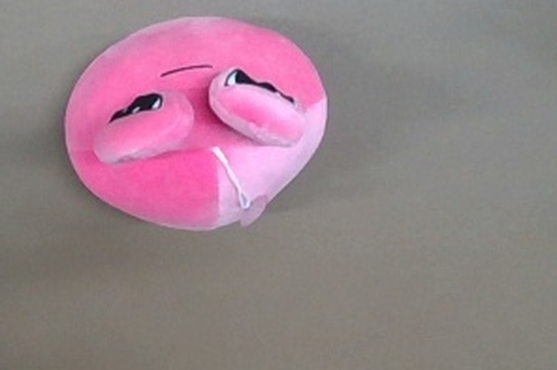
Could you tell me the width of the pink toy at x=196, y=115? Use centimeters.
Around 18.6 centimeters, I'd say.
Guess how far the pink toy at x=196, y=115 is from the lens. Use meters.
The depth is 0.451 meters.
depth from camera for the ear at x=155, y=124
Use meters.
Close to 0.414 meters.
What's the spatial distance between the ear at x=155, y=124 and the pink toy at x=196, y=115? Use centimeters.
Best guess: 4.5 centimeters.
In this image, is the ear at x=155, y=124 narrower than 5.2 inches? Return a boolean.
true
